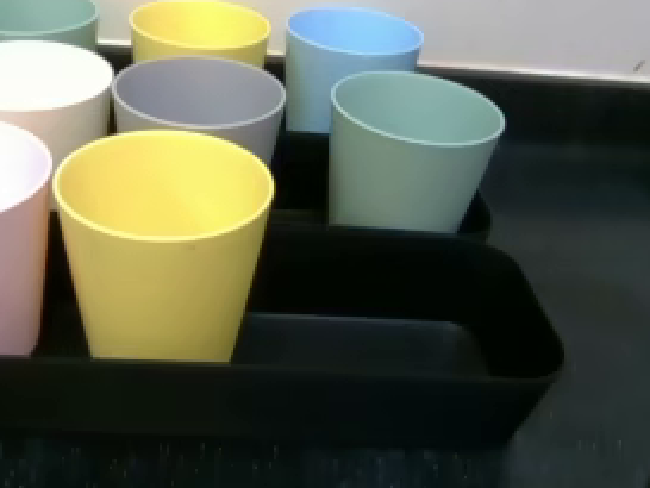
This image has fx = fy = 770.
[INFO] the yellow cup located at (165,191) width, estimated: 6cm
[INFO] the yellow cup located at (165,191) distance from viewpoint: 30cm
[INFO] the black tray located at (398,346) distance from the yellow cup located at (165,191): 12cm
